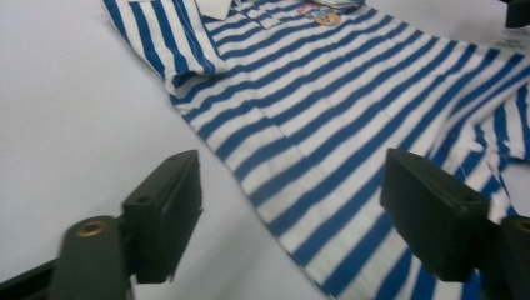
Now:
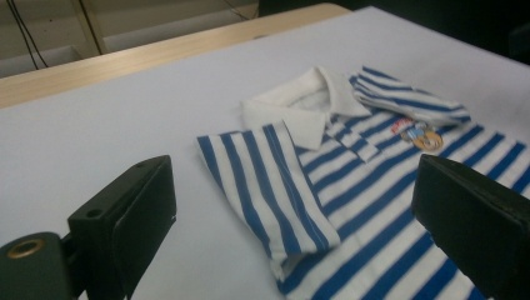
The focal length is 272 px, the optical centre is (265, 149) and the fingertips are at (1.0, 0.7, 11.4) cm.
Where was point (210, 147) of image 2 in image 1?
[116, 7]
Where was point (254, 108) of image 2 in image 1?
out of view
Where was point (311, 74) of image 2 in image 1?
out of view
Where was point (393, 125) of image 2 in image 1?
[299, 8]
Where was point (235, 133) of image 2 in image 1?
[144, 1]
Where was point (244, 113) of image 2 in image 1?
out of view
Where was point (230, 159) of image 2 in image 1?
[136, 17]
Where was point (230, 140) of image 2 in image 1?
[138, 5]
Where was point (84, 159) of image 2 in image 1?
out of view
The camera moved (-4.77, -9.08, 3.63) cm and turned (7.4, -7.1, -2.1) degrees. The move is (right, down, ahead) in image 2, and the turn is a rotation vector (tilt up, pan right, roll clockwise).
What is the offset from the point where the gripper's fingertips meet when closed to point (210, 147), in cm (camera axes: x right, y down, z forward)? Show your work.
Same point in image 1: (116, 7)
Lens distortion: small
Without the rotation = (116, 7) rotated by (-7.4, 7.1, 2.1) degrees = (168, 51)
Shift in y = 51 − 147 = -96 px
Pixels from centre = 51 − 149 = -98 px
Depth = (focal length × move down − pixels from centre × move ahead) / shift = (272 × (-9.08) − (-98) × 3.63) / (-96) = (-2469.76 − (-355.74)) / (-96) = -2114.02 / (-96) = 22.0 cm
Right of the camera = (x − centre x) × depth / focal length = (210 − 265) × 22.0 / 272 = -4.4 cm
Down from the camera = (y − centre y) × depth / focal length = (147 − 149) × 22.0 / 272 = -0.2 cm
Offset = (right, down, depth) − fingertips = (-4.4, -0.2, 22.0) − (1.0, 0.7, 11.4) = (-5.4, -0.9, 10.6) cm
Between the fingers? no
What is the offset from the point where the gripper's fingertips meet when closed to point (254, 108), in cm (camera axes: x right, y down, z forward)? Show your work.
Same point in image 1: out of view, so can't triangulate
Depth ≈ 25.7 cm
Right of the camera = (x − centre x) × depth / focal length = (254 − 265) × 25.7 / 272 = -1.0 cm
Down from the camera = (y − centre y) × depth / focal length = (108 − 149) × 25.7 / 272 = -3.9 cm
Offset = (right, down, depth) − fingertips = (-1.0, -3.9, 25.7) − (1.0, 0.7, 11.4) = (-2.0, -4.6, 14.3) cm
Between the fingers? no
